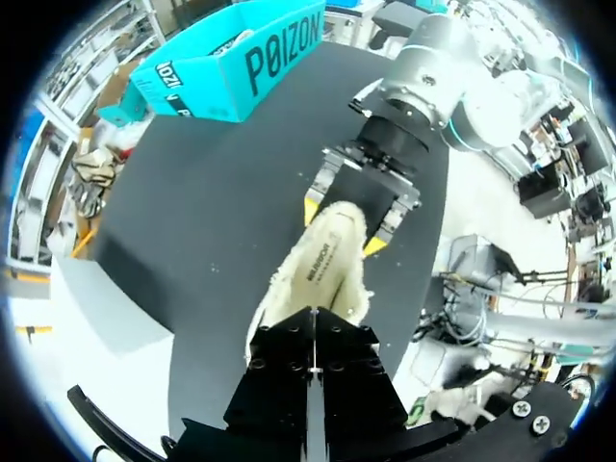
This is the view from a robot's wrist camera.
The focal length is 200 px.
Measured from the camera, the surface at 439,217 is thirty-one centimetres away.
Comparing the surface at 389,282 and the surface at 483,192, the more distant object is the surface at 483,192.
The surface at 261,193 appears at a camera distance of twenty-nine centimetres.
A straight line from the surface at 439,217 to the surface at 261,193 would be thirty centimetres long.
